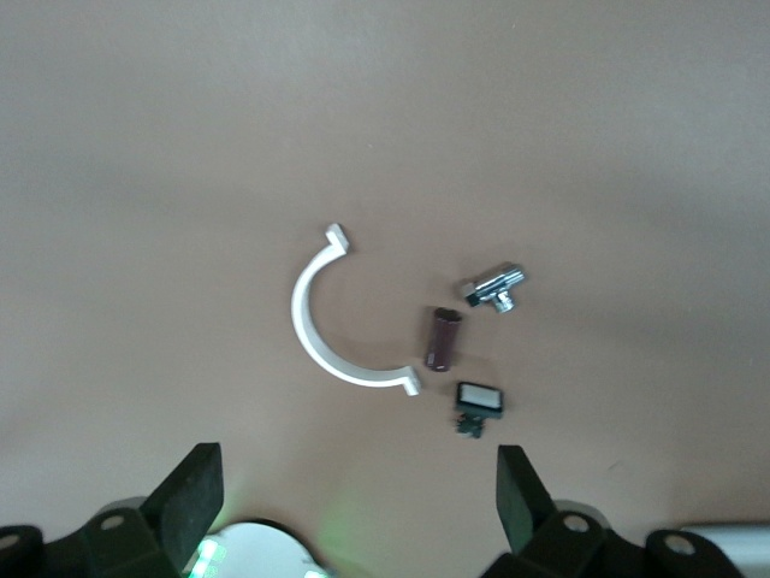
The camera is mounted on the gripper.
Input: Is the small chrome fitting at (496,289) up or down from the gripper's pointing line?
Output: up
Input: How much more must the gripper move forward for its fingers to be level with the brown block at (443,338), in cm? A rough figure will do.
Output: around 31 cm
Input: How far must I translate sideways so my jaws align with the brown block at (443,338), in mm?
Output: right by 65 mm
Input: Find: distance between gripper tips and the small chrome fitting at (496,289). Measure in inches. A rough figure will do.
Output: around 12 in
